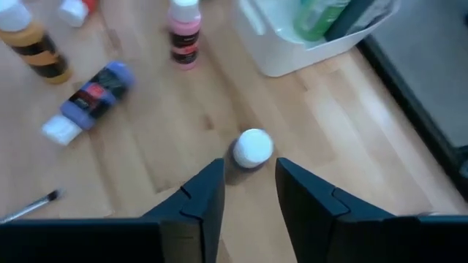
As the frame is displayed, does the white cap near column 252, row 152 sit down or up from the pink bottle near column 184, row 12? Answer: down
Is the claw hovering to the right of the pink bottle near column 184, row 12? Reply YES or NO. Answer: YES
